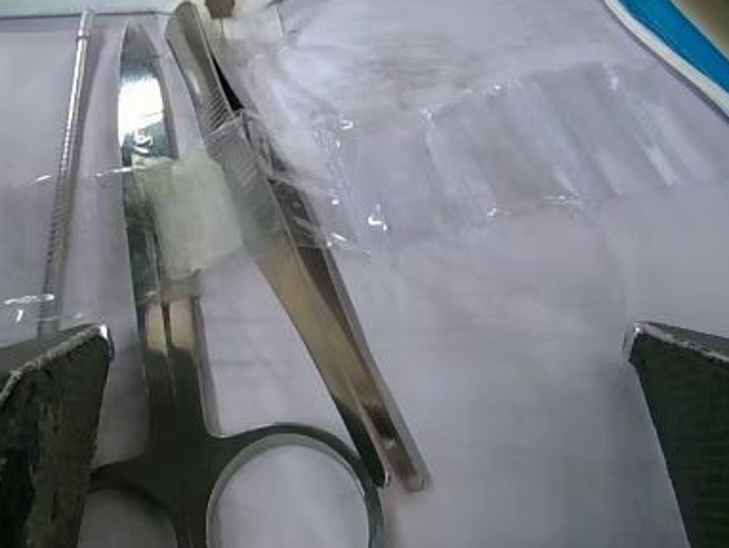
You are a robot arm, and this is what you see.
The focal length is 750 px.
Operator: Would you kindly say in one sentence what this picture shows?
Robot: It shows metal scissors, tweezers and a slim metal rod under clear plastic, seen between the two dark jaws of a gripper.
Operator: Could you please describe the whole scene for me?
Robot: A pair of metal scissors, metal tweezers and a thin metal rod lie side by side on the left, with clear plastic across them. Much of the right side is a pale, empty area apart from more clear plastic, and there is a bit of blue in the top right corner. Two dark gripper jaws reach in from the left and right edges.
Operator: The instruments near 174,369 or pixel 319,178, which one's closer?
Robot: The instruments near 174,369.
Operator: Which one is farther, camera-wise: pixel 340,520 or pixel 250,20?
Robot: Pixel 250,20.
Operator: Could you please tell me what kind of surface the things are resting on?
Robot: They are resting on a pale, whitish surface.
